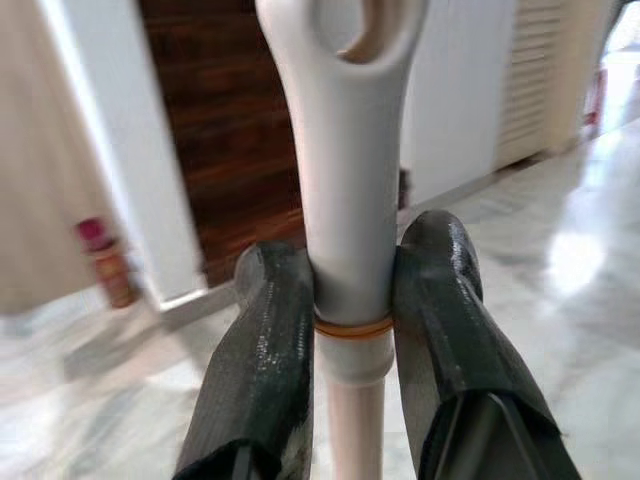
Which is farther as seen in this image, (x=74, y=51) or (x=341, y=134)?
(x=74, y=51)

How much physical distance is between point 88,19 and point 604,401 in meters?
1.411

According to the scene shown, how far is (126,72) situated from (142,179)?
0.830 feet

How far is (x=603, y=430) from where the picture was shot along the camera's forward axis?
2.837ft

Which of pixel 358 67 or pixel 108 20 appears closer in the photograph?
pixel 358 67

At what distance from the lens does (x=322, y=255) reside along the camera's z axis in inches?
3.46

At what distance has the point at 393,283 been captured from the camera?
0.312 feet

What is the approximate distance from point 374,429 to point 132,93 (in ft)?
3.369

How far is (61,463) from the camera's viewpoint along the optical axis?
0.908 m

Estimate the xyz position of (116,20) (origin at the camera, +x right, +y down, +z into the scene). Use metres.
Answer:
(-0.452, -0.476, 0.893)

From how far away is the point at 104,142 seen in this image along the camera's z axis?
0.975 m

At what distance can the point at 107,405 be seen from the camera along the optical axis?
40.65 inches

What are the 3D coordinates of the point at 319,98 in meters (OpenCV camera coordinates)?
(-0.001, -0.024, 0.069)

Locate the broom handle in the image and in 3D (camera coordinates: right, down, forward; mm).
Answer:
(350, 220), at (6, -4, 83)

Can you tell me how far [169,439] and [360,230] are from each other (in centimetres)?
103.1

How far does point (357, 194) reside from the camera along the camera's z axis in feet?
0.263

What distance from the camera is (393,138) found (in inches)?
3.12
